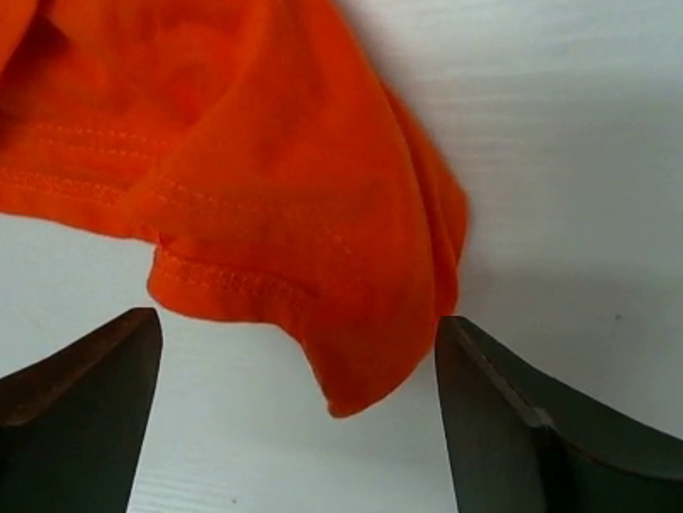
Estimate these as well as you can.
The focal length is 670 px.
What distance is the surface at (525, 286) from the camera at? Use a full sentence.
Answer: From where the picture was taken, the surface at (525, 286) is about 19.3 centimeters away.
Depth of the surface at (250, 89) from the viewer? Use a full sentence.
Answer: The range from the camera to the surface at (250, 89) is 16.1 centimeters.
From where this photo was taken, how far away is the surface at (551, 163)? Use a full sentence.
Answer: From where the picture was taken, the surface at (551, 163) is about 17.7 centimeters away.
